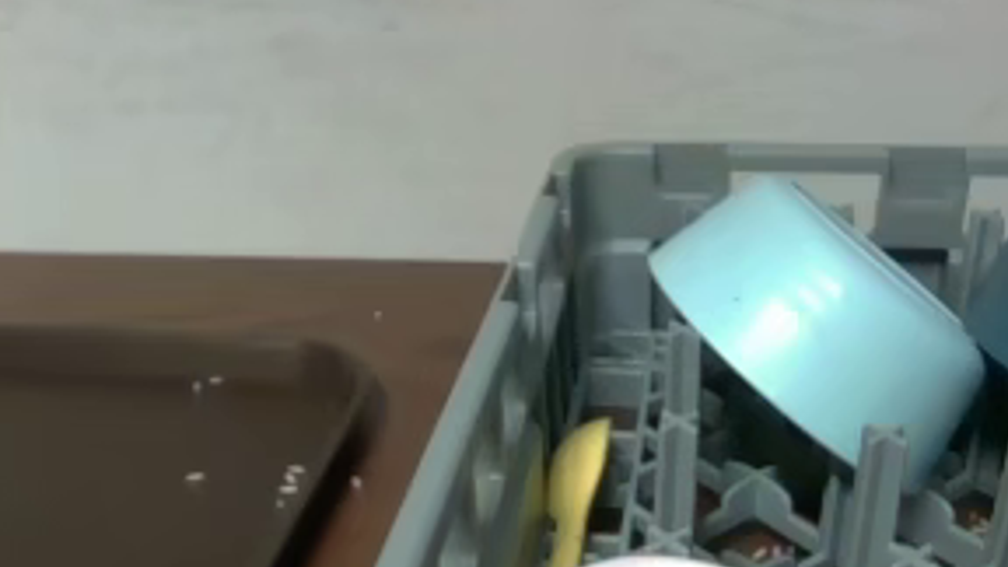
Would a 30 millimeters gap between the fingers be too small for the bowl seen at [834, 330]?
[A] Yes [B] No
A
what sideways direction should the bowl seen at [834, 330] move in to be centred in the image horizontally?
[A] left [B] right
A
